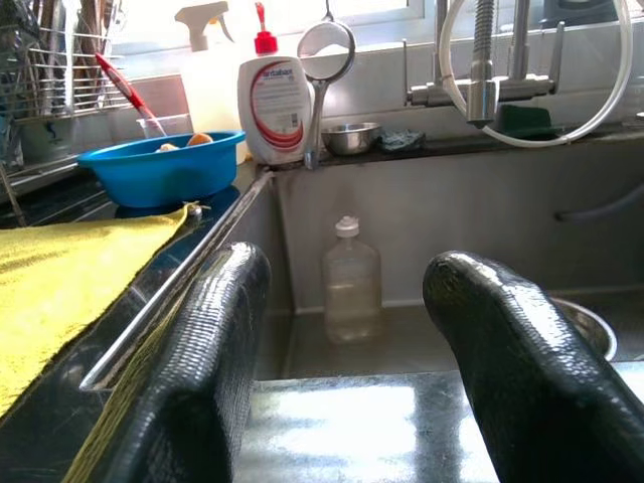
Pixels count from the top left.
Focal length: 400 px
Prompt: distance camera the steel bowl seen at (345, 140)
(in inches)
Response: About 20.6 inches.

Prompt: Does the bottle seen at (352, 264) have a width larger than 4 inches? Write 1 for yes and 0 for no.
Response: 0

